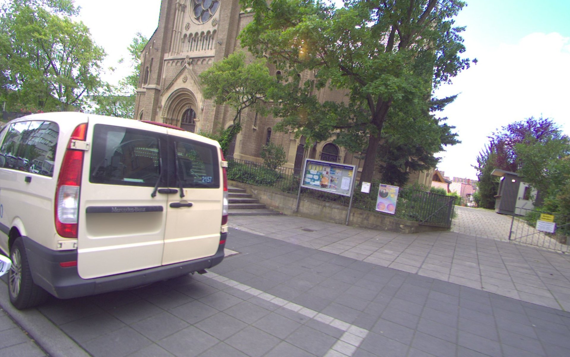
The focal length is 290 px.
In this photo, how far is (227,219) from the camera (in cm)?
355

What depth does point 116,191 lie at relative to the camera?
255cm

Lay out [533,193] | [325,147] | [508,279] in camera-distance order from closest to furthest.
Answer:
[508,279]
[533,193]
[325,147]

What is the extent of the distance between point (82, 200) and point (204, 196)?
3.87 feet

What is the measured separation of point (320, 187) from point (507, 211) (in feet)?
52.1

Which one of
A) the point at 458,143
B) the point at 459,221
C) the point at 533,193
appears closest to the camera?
the point at 459,221

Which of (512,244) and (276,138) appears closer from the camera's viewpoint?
(512,244)

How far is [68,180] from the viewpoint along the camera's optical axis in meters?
2.33

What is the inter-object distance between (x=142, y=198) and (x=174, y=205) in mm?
304

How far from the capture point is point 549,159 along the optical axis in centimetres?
1446

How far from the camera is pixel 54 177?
7.73 feet

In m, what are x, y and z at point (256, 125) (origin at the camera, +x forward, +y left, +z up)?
(20.18, 2.07, 4.01)

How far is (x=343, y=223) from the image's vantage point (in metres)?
10.4

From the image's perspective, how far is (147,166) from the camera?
288cm

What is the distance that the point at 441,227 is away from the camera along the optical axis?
10.1 meters

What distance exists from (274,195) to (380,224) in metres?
4.38

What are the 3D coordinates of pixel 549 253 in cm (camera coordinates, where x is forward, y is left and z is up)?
(844, -758, -185)

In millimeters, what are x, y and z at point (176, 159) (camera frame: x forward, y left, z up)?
(2955, 1112, 260)

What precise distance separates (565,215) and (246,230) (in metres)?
11.4

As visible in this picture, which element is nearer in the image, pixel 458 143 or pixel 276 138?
pixel 276 138

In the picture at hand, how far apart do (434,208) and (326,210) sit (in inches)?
167

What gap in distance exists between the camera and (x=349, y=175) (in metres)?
10.4

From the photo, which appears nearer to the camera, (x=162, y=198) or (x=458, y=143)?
(x=162, y=198)
